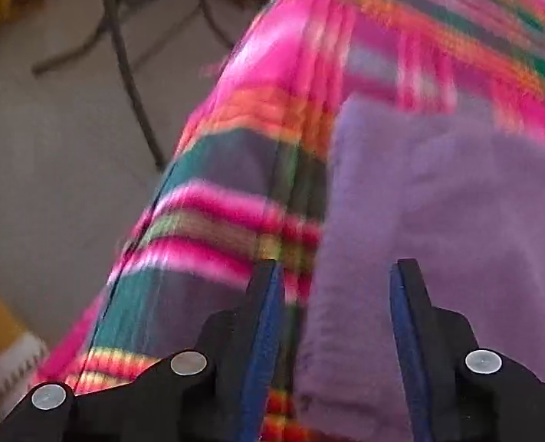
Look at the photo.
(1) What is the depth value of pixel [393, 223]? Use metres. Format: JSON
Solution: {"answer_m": 0.182}
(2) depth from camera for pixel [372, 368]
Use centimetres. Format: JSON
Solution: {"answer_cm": 15.9}
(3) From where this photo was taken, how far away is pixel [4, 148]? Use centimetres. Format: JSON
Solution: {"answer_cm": 90.2}
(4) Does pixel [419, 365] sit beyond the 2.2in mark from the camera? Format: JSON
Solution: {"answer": true}
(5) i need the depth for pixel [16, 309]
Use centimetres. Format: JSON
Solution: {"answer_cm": 78.4}
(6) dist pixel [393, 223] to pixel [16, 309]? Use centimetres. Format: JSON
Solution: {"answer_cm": 82.0}
